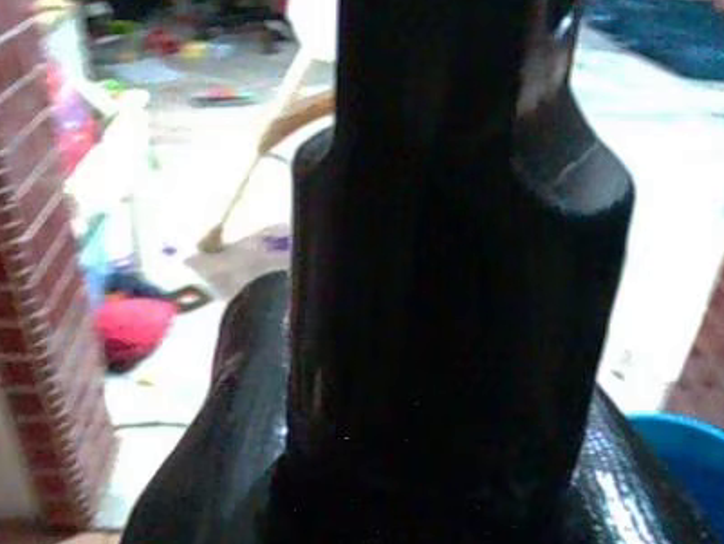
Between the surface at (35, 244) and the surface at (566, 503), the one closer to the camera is the surface at (566, 503).
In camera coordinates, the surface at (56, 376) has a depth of 83.0 centimeters.
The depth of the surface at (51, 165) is 80.2 centimeters.
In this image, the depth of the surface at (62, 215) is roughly 83.9 centimeters.
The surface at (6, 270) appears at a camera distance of 74.1 centimeters.
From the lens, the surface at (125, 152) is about 120.8 centimeters away.
